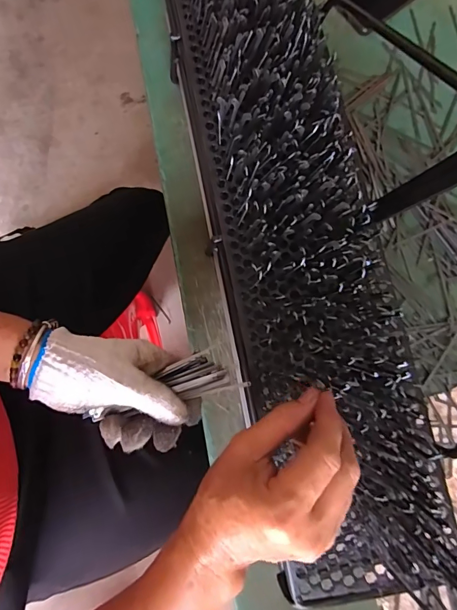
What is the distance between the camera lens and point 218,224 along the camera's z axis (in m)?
0.349

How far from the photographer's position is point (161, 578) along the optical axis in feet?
0.873

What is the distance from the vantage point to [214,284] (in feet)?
1.386

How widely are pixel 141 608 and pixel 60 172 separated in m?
0.994

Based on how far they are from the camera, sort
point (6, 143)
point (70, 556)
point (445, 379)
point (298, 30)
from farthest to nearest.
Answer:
point (6, 143)
point (445, 379)
point (70, 556)
point (298, 30)

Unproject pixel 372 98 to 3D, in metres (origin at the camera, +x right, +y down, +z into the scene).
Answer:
(0.173, -0.264, 0.489)

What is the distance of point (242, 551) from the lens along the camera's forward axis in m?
0.254

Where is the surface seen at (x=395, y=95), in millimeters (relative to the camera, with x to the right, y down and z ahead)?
(202, -271, 498)

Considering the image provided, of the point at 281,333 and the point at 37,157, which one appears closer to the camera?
the point at 281,333

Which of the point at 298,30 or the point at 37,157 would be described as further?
the point at 37,157

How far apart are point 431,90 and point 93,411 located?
557 millimetres

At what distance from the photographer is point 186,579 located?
260mm

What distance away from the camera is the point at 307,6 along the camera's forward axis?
333mm

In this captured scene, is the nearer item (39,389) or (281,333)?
(39,389)

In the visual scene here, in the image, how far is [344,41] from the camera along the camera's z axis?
49.2cm

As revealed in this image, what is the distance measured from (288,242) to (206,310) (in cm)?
12.2

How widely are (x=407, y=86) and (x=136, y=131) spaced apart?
0.727 metres

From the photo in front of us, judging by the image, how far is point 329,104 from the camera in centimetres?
33.6

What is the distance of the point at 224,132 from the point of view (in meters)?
0.354

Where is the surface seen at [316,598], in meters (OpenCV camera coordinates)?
(0.061, 0.225, 0.349)

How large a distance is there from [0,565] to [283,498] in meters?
0.294

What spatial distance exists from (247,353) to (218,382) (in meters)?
0.036

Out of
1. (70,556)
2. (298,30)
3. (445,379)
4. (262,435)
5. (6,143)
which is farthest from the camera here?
(6,143)
